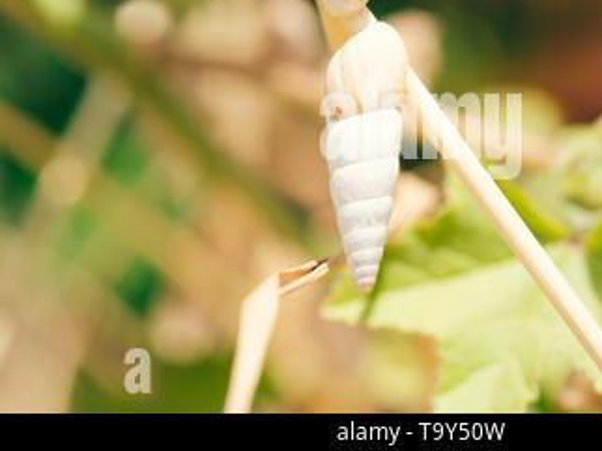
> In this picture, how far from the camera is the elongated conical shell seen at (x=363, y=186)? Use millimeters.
91 mm.
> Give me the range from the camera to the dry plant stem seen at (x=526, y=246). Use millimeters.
93 mm.
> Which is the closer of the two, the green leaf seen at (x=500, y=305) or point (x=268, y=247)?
The green leaf seen at (x=500, y=305).
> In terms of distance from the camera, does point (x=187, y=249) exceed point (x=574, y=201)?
Yes.
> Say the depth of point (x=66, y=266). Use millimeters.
169 mm.
